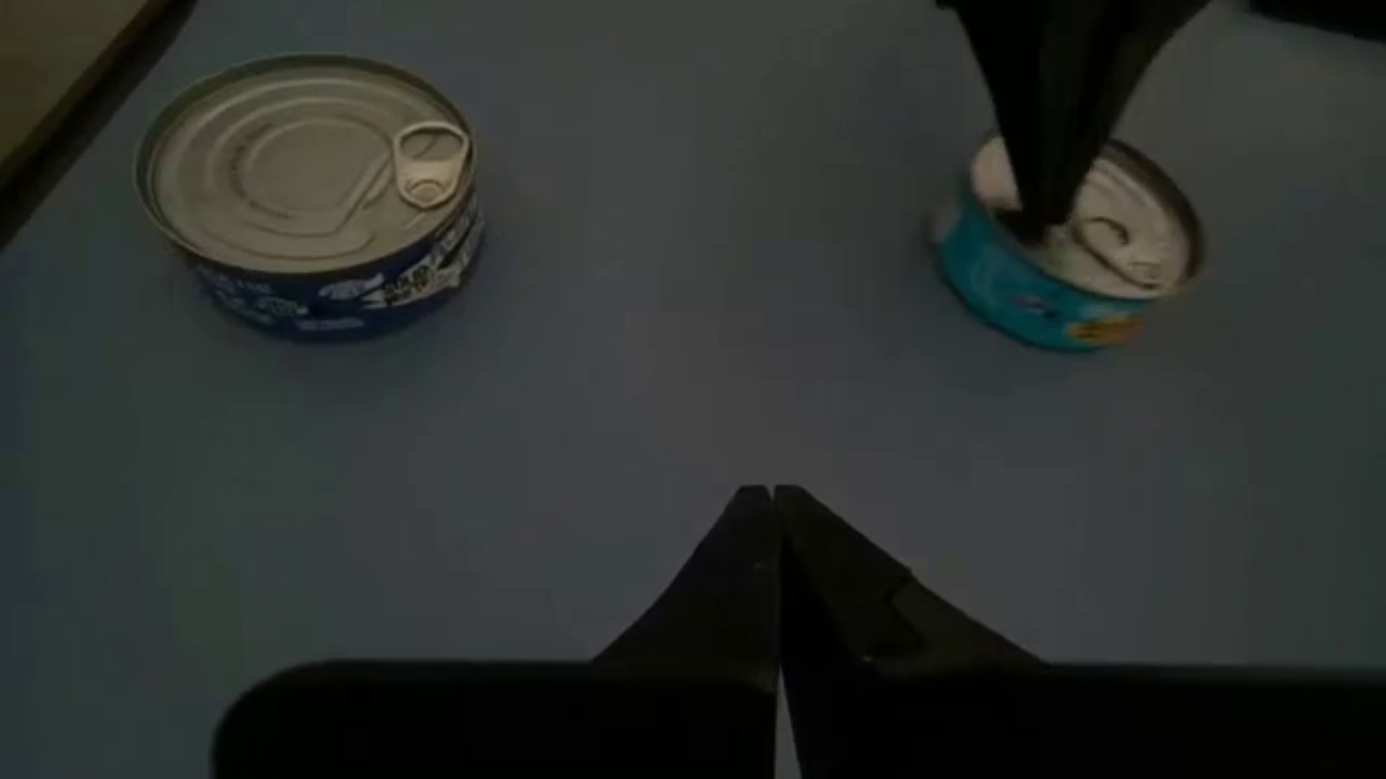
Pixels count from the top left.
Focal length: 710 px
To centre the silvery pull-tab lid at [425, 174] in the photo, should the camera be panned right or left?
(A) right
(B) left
B
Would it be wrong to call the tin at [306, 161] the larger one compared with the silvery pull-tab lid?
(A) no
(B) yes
A
